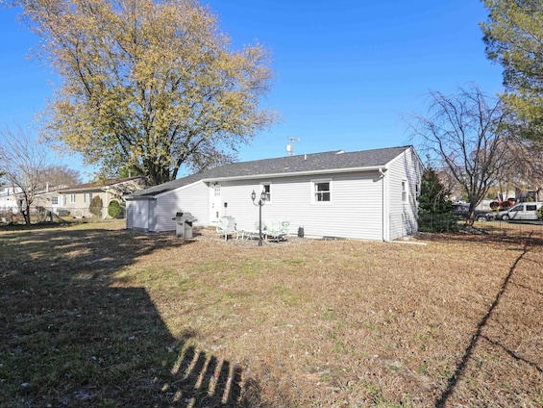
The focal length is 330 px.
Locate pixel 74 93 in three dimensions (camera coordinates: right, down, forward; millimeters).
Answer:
(-12010, -6700, 19392)

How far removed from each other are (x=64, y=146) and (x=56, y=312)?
1800 centimetres

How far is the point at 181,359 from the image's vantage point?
3.52 metres

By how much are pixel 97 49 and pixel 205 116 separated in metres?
7.32

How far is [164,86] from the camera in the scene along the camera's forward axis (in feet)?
66.4

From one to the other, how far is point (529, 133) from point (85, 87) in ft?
72.3

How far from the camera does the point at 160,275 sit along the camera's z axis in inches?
288

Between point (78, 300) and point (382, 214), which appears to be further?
point (382, 214)

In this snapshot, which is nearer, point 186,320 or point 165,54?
point 186,320

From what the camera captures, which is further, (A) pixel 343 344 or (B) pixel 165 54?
(B) pixel 165 54

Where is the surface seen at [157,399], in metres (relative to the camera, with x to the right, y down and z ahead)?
(-1.00, 1.70, 2.80)

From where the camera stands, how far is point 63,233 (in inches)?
660

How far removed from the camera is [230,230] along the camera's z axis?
1379 cm

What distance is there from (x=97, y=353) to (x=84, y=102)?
2022cm

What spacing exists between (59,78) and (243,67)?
11.6 metres

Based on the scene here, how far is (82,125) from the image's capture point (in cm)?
1892

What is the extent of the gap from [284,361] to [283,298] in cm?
208

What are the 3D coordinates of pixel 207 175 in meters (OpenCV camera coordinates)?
(-3.84, -1.68, 19.16)

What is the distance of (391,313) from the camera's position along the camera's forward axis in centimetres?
494

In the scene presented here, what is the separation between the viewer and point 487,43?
10543 millimetres

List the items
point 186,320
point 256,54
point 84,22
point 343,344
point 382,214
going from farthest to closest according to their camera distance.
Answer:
point 256,54 > point 84,22 > point 382,214 > point 186,320 > point 343,344

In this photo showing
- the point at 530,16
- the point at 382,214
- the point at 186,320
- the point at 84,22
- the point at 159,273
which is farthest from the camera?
the point at 84,22

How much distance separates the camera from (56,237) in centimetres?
1492
